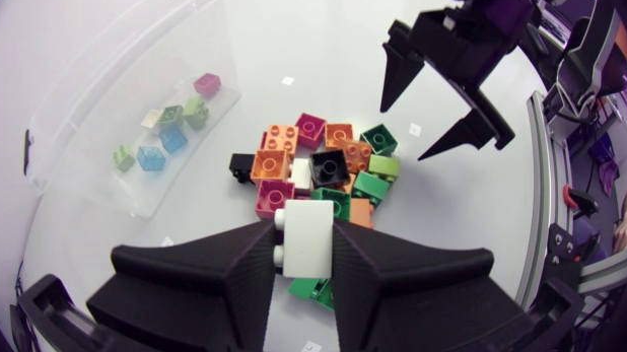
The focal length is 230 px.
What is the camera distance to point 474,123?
16.2cm

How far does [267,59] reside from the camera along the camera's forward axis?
13.74 inches

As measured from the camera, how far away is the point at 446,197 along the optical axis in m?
0.236

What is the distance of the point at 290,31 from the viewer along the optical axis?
38.5 centimetres

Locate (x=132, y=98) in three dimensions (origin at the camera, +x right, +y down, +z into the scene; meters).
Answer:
(-0.158, -0.065, 0.147)

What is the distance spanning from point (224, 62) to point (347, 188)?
0.682 ft

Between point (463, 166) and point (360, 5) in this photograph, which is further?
point (360, 5)

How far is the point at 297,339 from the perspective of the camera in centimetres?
18.5

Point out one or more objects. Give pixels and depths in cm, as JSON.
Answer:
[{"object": "green brick", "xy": [311, 290], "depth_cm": 17.8}, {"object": "white duplo brick", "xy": [309, 238], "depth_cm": 9.5}]

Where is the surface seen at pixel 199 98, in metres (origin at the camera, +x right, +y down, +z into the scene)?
(-0.134, -0.089, 0.235)

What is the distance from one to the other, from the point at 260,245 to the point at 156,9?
380 mm

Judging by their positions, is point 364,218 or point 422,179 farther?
point 422,179

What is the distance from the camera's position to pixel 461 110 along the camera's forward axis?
28.8cm

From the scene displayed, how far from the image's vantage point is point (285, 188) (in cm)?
20.8

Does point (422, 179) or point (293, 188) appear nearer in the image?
point (293, 188)

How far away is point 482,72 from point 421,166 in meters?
0.136

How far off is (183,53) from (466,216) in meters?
0.353

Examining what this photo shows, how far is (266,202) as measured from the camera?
0.205m
